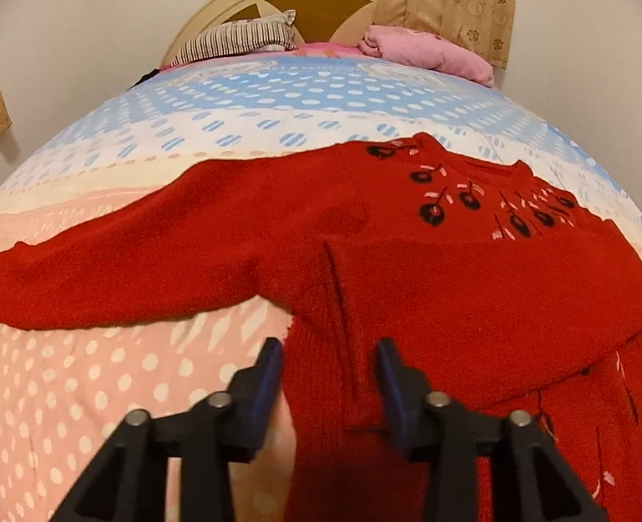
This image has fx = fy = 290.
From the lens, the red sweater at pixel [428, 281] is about 6 inches away.
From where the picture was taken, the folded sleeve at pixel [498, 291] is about 6 inches away.
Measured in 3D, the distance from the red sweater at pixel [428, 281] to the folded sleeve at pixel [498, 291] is 2 inches.
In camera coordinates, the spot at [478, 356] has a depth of 5 inches.
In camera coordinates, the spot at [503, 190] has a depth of 10 inches.
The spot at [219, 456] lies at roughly 2 inches from the camera.
